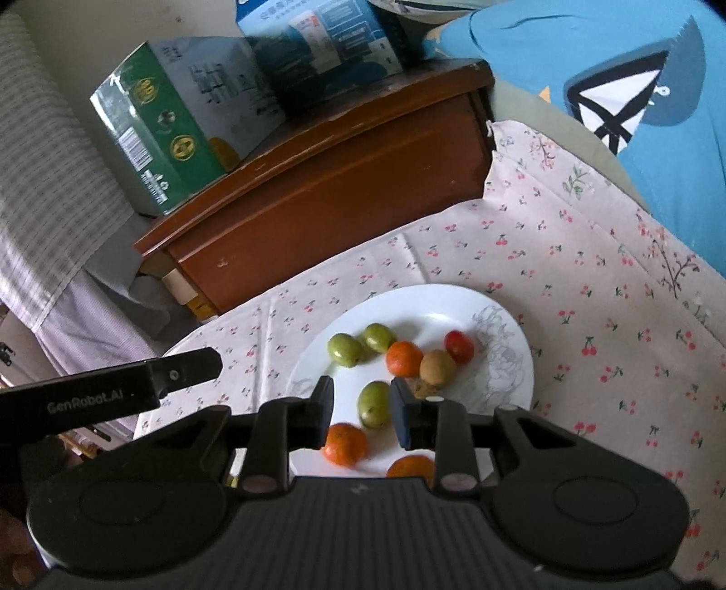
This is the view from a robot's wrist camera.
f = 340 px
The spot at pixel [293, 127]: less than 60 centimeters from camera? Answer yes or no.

Yes.

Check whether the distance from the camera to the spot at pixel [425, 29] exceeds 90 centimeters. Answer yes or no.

No.

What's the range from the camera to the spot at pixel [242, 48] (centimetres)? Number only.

43.2

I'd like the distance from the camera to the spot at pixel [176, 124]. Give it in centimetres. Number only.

29.2

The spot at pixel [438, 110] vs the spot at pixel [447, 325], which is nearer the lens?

spot at pixel [447, 325]

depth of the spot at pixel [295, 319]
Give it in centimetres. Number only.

38.2

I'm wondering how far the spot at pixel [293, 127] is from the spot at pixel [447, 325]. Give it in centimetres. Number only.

31.7

